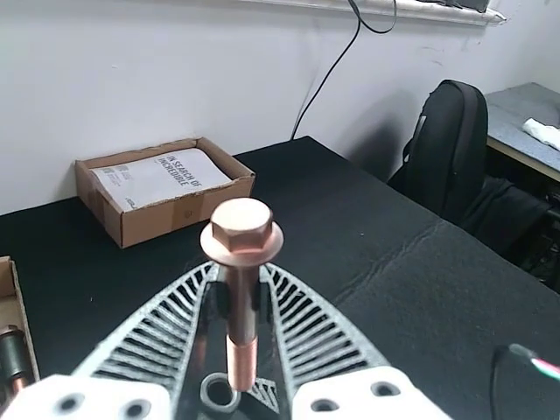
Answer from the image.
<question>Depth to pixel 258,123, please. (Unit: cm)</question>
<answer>about 70.1 cm</answer>
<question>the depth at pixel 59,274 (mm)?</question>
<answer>about 380 mm</answer>
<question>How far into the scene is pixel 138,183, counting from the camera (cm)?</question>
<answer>about 46.7 cm</answer>
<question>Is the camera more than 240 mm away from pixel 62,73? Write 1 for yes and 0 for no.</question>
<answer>1</answer>
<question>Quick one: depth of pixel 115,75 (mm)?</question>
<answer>about 460 mm</answer>
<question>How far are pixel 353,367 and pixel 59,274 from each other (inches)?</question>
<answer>about 14.5 in</answer>
